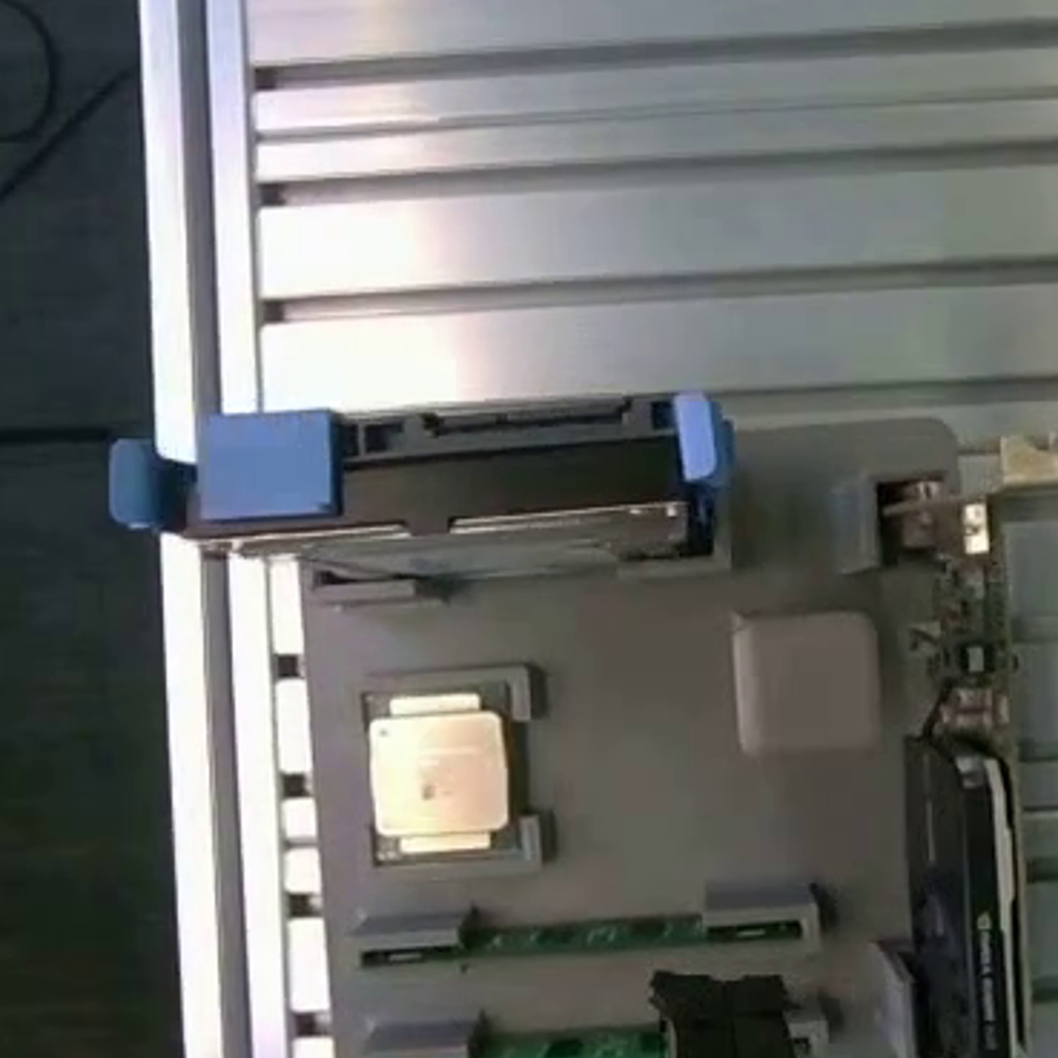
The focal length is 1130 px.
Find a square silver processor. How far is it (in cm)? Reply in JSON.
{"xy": [442, 755], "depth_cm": 35.5}
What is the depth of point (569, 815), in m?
0.367
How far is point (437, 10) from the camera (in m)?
0.383
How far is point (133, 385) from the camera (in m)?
1.253
